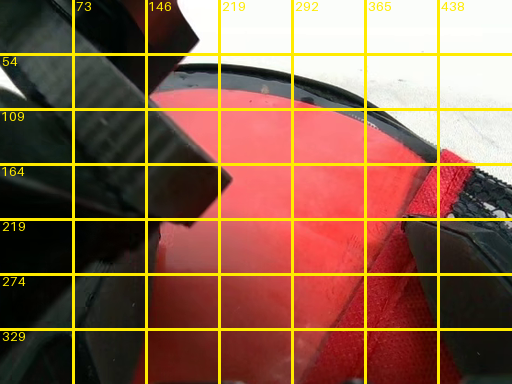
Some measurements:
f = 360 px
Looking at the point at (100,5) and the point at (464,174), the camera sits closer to the point at (100,5).
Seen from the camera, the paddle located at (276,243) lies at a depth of 4 inches.
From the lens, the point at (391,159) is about 5 inches away.
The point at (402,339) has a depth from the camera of 4 inches.
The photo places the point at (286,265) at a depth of 4 inches.
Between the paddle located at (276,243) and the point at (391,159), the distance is 2 inches.
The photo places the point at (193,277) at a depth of 4 inches.
